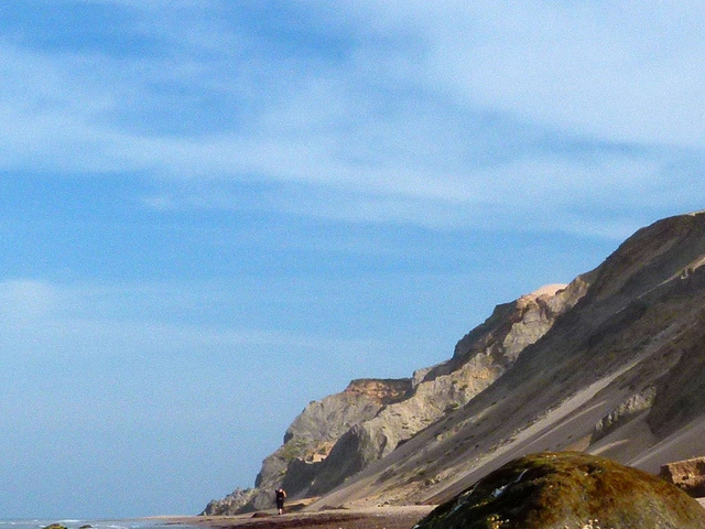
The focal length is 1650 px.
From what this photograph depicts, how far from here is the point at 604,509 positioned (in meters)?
12.9

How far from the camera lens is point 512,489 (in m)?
13.3

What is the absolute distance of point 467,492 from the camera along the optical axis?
14.1m

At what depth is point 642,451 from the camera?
7391cm

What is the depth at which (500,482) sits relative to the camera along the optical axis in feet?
44.9
